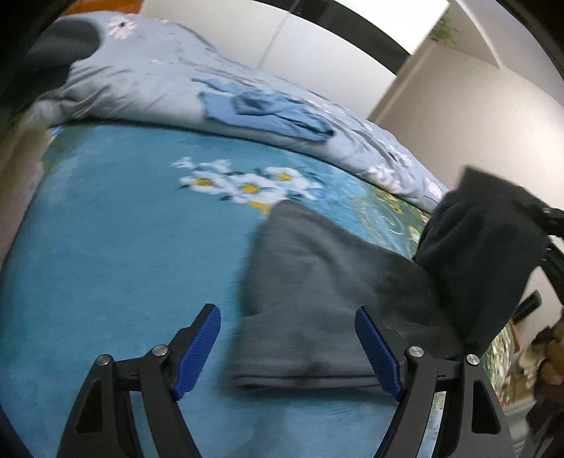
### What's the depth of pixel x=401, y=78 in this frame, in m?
About 2.211 m from the camera.

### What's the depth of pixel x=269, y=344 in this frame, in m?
About 0.130 m from the camera.

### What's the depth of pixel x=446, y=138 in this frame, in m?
About 1.769 m from the camera.

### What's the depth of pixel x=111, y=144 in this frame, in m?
About 0.215 m from the camera.

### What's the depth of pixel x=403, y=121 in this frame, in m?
About 2.354 m from the camera.

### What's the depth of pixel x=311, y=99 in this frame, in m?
About 0.834 m from the camera.

